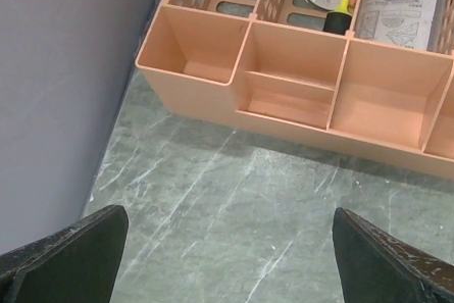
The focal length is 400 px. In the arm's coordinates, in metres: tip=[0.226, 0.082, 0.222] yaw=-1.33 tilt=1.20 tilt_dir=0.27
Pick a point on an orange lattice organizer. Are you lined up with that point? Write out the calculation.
Orange lattice organizer: pixel (255, 39)
Where the gripper would land if it went straight down: (270, 268)
Offset right in the picture ~ -0.007 m
Offset up in the picture ~ 0.186 m
Picture right, in the arm's axes = (cos(yaw), sin(yaw)) = (cos(-1.33), sin(-1.33)) = (0.238, -0.971)
Picture up, in the arm's axes = (-sin(yaw), cos(yaw)) = (0.971, 0.238)
Move = offset right * picture right + offset up * picture up = -0.007 * (0.238, -0.971) + 0.186 * (0.971, 0.238) = (0.179, 0.051) m
Target = tip + move = (0.226, 0.082) + (0.179, 0.051) = (0.405, 0.133) m
Length of the move = sqrt(0.179**2 + 0.051**2) = 0.186 m
Lined up (within 0.02 m)? 0.186 >= 0.02, so no
